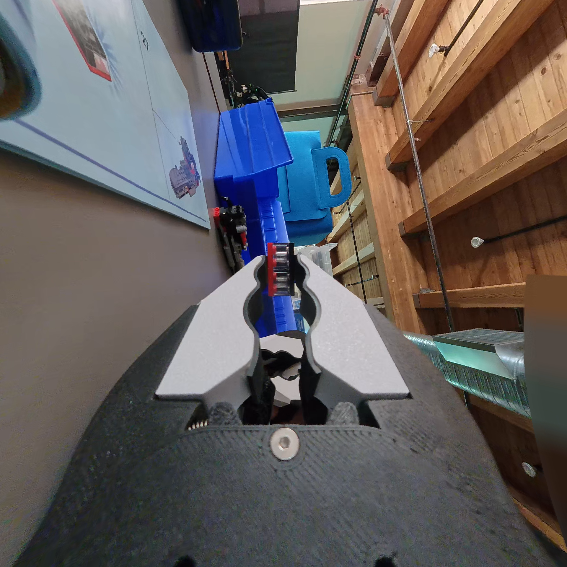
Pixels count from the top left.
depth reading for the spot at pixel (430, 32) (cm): 323
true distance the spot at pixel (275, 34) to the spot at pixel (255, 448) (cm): 486
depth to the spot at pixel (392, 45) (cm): 313
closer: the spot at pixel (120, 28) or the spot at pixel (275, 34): spot at pixel (120, 28)
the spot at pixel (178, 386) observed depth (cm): 7
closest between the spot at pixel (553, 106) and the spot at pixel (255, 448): spot at pixel (255, 448)
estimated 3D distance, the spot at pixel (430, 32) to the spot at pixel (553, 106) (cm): 227
